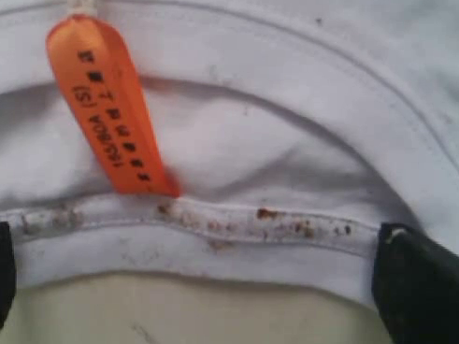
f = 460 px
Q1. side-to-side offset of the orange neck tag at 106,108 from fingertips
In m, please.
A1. 0.022 m to the left

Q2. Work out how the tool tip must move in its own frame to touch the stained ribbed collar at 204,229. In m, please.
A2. 0.002 m to the right, then 0.001 m up, then 0.010 m forward

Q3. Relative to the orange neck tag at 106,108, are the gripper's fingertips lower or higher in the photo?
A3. lower

